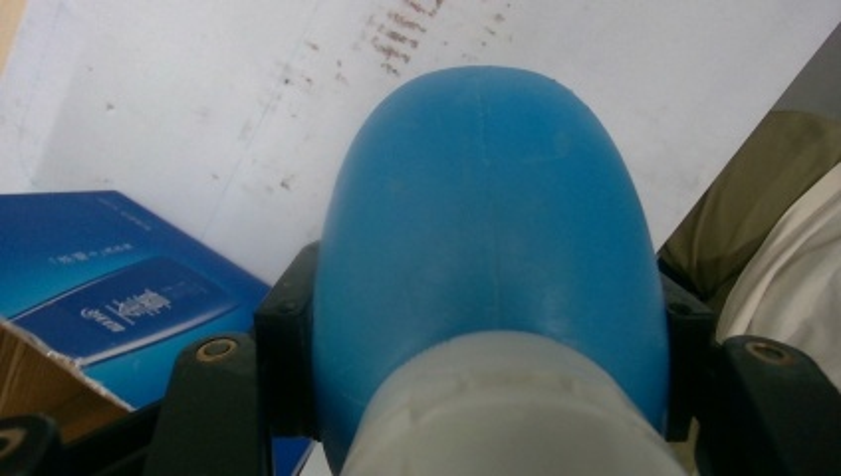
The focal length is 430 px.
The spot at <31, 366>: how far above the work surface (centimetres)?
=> 13.2 centimetres.
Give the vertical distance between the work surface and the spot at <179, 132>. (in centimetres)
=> 0.0 centimetres.
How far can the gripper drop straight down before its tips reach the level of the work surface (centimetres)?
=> 20.8 centimetres.
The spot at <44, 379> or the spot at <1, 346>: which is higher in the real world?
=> The spot at <1, 346>.
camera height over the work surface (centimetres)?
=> 31.8 centimetres.
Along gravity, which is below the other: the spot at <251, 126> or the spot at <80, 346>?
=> The spot at <251, 126>.
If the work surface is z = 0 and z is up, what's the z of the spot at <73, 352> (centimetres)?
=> 15.7 centimetres.
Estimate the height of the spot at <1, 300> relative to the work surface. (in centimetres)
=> 15.4 centimetres.
